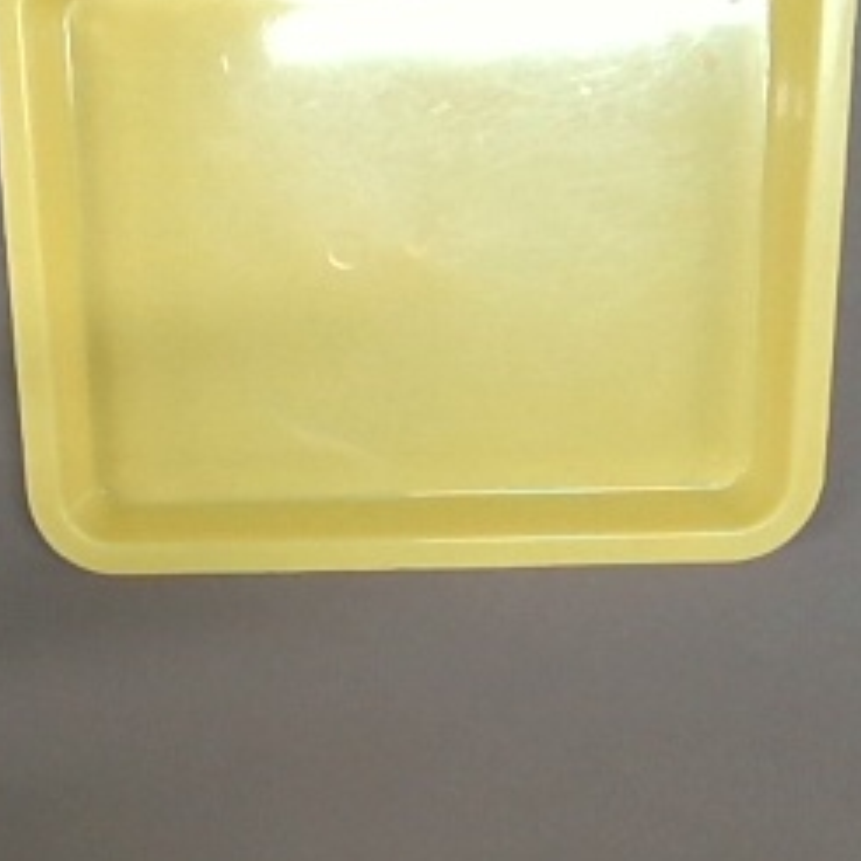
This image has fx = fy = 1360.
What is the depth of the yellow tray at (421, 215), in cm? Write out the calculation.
Actual size ~ 33.1 cm
Edge pixels: (8, 249), (837, 222)
Size in the image = sqrt((837 - 8)**2 + (249 - 222)**2) = 829 px
Depth = focal length * actual size / size in the image = 1360 * 33.1 / 829 = 54.3 cm
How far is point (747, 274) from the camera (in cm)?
56.5
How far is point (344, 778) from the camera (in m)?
0.626
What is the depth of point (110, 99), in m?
0.556
